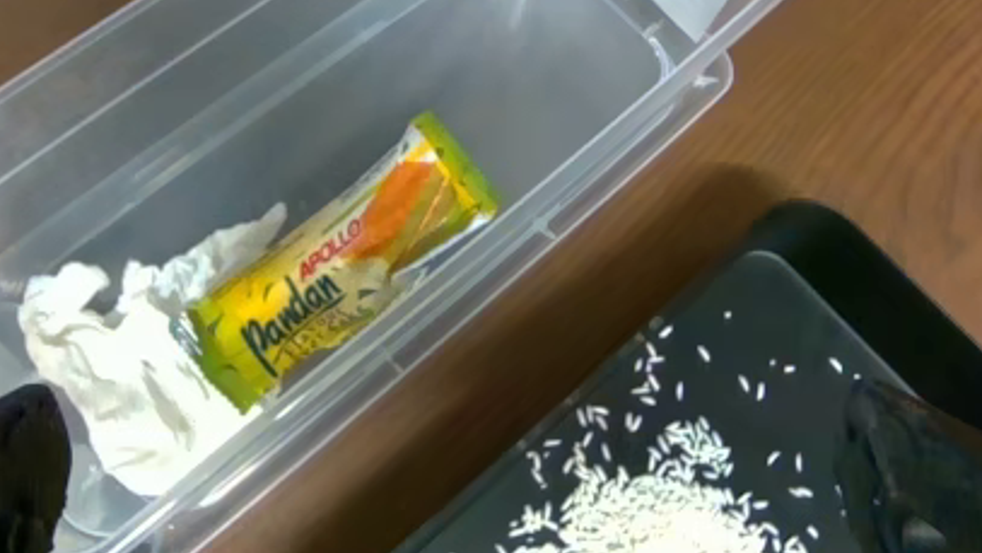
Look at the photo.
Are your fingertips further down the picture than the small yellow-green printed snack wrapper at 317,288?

yes

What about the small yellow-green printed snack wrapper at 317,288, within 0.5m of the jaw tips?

yes

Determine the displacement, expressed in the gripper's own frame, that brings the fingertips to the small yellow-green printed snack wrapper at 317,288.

left by 0.047m, then down by 0.097m, then forward by 0.184m

